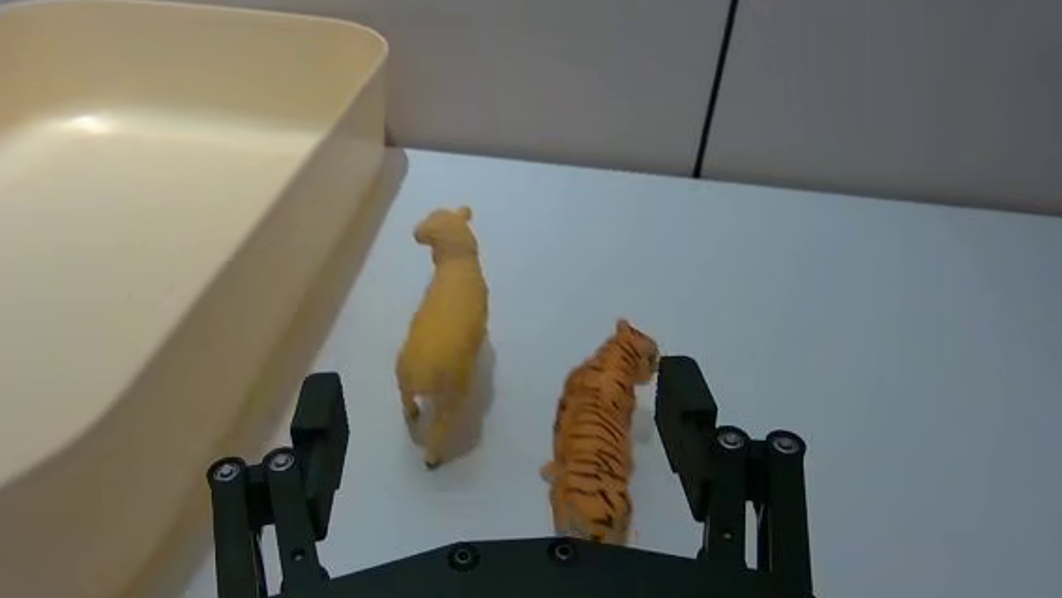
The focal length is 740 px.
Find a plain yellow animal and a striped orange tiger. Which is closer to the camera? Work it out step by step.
Plain yellow animal: pixel (442, 336), depth ~ 25.8 cm
Striped orange tiger: pixel (598, 426), depth ~ 23.1 cm
Compare the depths: 23.1 < 25.8
Answer: striped orange tiger
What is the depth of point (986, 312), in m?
0.360
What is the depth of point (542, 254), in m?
0.390
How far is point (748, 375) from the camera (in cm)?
32.2
